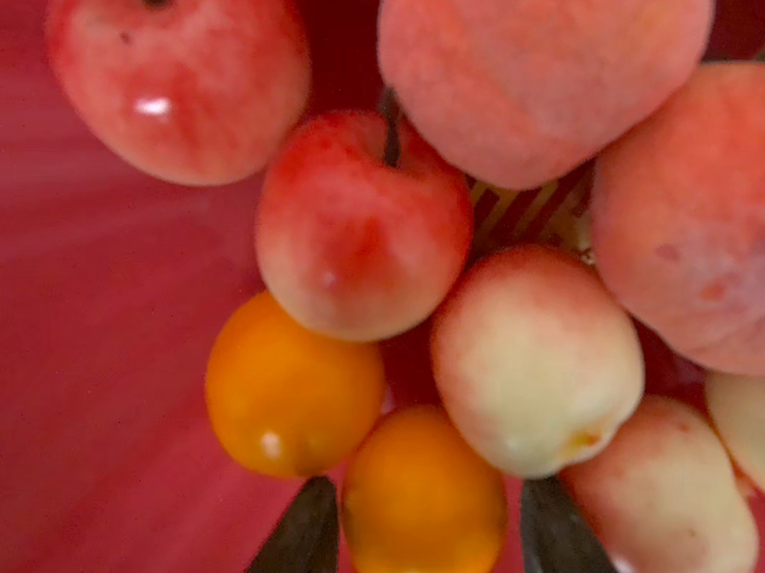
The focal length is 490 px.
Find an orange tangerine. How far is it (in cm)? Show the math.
Position in the image: (421, 543)
Endpoints: (357, 570), (480, 457)
Size in pixels = sqrt((480 - 357)**2 + (570 - 457)**2) = 167 px
Real size ~ 2.6 cm
Distance from the camera = focal length * real size / size in pixels = 490 * 2.6 / 167 = 7.6 cm
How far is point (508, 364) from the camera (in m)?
0.073
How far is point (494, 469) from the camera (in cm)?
8.5
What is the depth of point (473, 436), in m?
0.081
